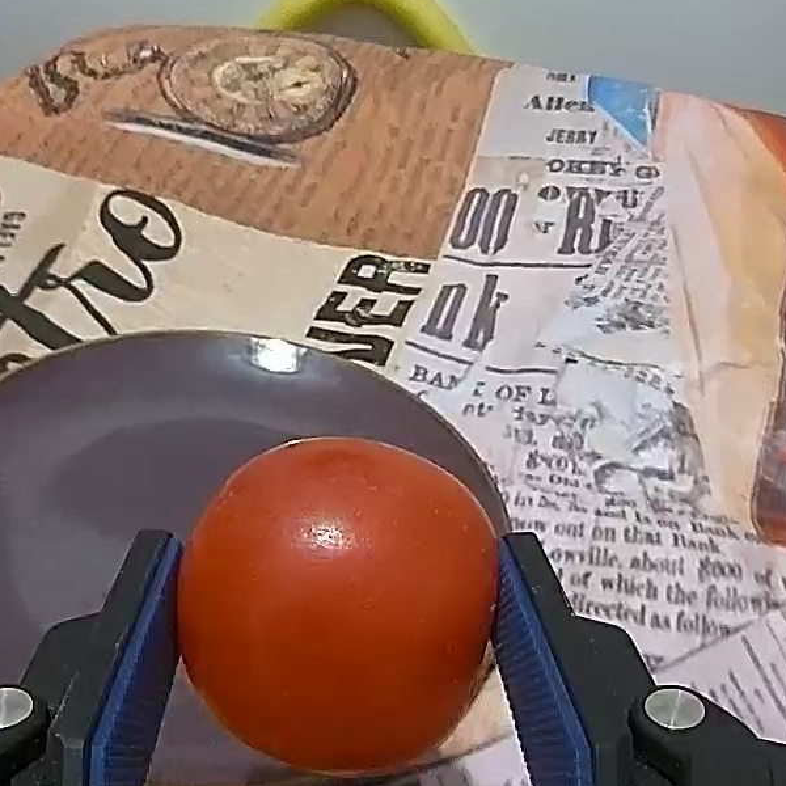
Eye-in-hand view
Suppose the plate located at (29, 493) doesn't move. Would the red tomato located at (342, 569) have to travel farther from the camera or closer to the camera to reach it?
farther
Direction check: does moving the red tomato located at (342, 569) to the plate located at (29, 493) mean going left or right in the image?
left
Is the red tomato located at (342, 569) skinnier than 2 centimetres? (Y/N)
N
